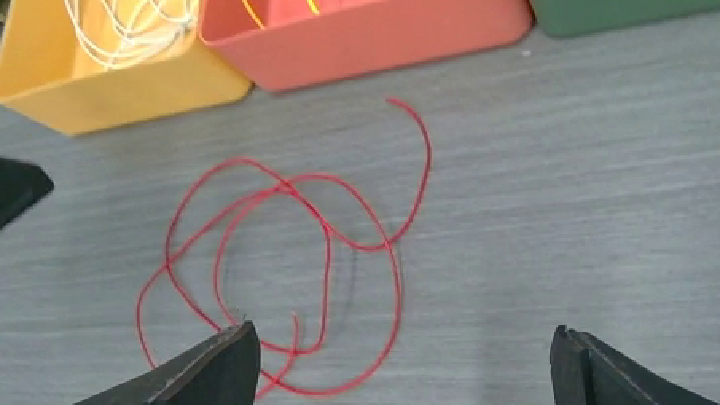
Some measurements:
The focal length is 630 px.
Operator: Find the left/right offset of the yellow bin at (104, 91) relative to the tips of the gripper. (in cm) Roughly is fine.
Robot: 20 cm to the left, roughly.
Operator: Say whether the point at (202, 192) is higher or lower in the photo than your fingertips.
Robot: The point at (202, 192) is higher in the photo.
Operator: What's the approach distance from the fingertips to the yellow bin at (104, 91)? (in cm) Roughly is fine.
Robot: 26 cm more.
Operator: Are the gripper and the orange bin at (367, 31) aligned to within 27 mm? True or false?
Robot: false
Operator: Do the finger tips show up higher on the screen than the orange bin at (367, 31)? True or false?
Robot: False.
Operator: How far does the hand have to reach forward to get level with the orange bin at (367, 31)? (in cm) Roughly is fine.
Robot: Around 23 cm forward.
